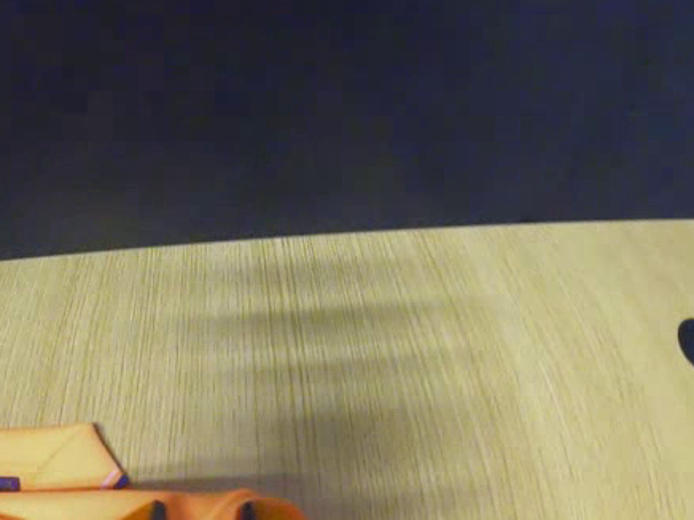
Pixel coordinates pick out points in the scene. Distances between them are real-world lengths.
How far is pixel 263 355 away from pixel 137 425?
0.083 metres

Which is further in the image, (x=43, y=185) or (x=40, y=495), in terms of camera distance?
(x=43, y=185)

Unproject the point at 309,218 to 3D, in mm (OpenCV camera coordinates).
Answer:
(-24, -31, 340)

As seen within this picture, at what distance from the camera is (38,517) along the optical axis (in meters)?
0.169

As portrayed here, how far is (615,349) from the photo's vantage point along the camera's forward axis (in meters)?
0.294

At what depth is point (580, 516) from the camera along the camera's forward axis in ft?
0.686

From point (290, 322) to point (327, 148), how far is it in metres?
0.117

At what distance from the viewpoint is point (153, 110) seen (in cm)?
24.6

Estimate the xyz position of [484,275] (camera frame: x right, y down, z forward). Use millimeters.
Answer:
(95, 11, 341)

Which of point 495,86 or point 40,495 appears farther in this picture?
point 495,86

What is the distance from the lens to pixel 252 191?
0.310m

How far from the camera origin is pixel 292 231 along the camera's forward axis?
34.9 centimetres

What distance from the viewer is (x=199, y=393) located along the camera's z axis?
0.256 meters

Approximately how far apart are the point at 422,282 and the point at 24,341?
0.851 feet

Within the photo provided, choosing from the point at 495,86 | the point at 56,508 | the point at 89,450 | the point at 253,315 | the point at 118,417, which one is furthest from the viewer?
the point at 253,315

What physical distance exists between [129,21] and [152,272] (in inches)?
7.48

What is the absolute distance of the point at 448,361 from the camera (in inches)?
11.16

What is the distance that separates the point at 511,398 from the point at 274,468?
13.5 centimetres

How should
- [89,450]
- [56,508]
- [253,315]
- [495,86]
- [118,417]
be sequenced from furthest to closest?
[253,315] → [495,86] → [118,417] → [89,450] → [56,508]

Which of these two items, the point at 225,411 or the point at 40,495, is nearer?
the point at 40,495

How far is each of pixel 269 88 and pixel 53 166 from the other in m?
0.139

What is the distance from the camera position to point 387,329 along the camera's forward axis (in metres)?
0.300

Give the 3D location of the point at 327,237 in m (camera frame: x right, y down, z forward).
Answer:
(-0.013, -0.018, 0.360)
